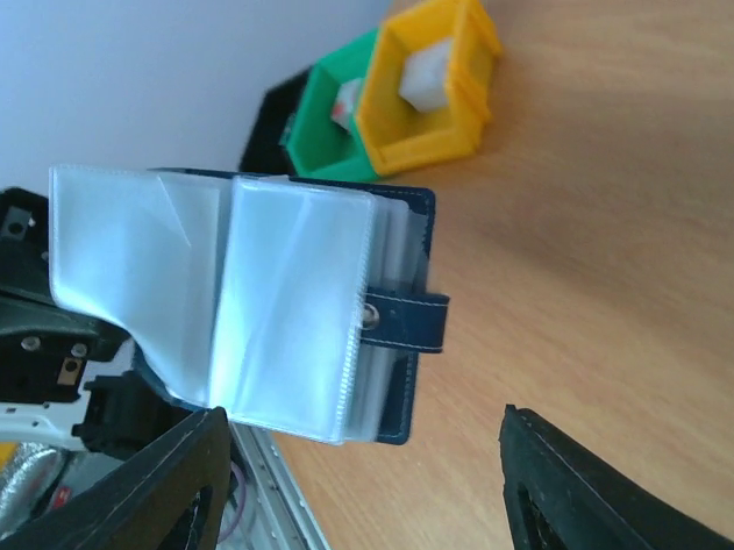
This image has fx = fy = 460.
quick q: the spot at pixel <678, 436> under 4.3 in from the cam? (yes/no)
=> no
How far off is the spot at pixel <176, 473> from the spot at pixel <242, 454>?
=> about 19.6 in
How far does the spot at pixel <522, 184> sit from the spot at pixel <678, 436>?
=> about 9.0 in
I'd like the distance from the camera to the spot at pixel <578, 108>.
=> about 15.7 in
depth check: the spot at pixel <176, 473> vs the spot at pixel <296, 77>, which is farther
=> the spot at pixel <296, 77>
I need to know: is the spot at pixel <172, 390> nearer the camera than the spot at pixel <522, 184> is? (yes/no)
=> yes
